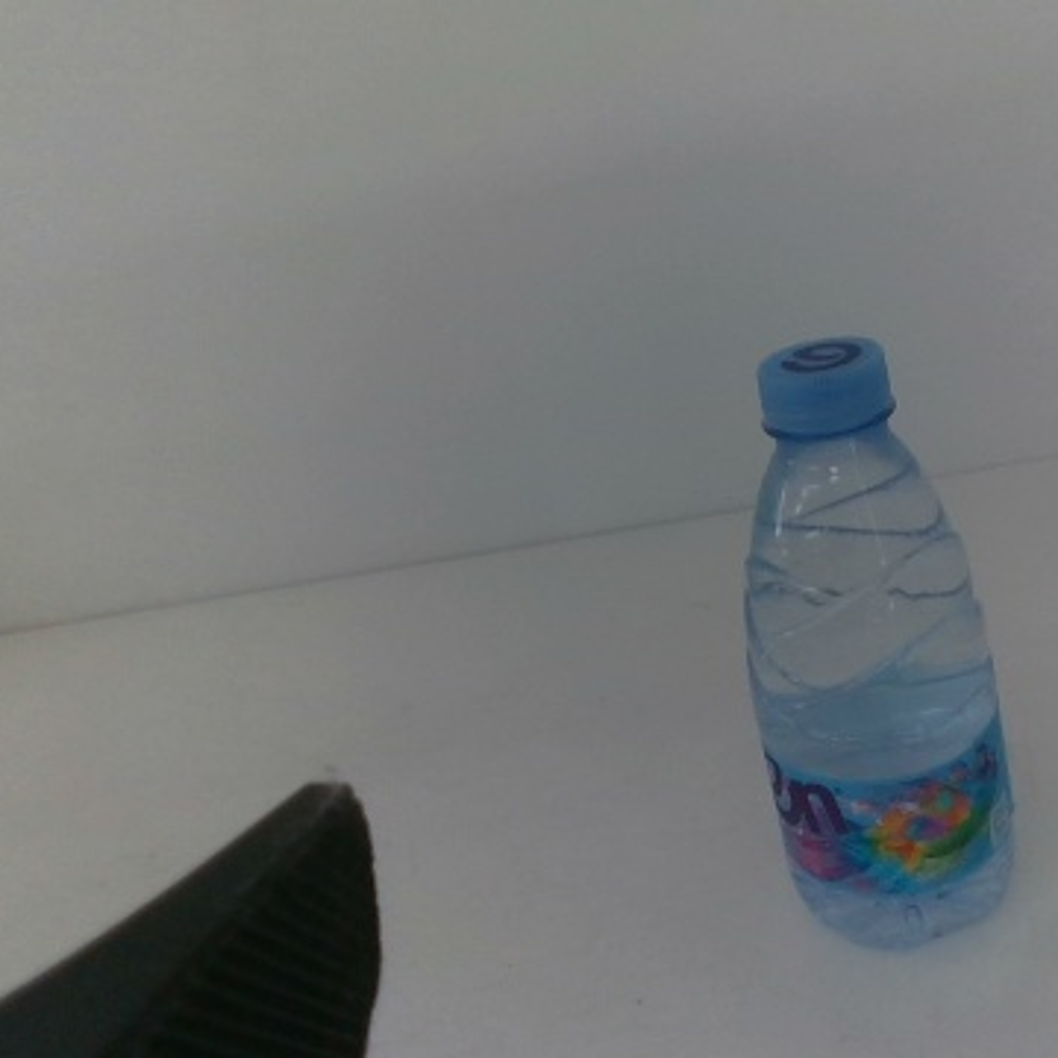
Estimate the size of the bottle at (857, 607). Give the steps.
Actual size: about 16.7 cm
Edge pixels: (804, 343), (924, 940)
Size in pixels = sqrt((924 - 804)^2 + (940 - 343)^2) = 609 px
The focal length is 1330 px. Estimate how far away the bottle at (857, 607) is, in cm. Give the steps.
Depth = focal length * actual size / size in pixels = 1330 * 16.7 / 609 = 36.5 cm
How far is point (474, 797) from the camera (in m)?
0.472
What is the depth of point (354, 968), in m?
0.111
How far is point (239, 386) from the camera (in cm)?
64.3
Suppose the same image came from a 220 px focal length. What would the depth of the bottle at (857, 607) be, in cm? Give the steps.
Depth = focal length * actual size / size in pixels = 220 * 16.7 / 609 = 6.0 cm
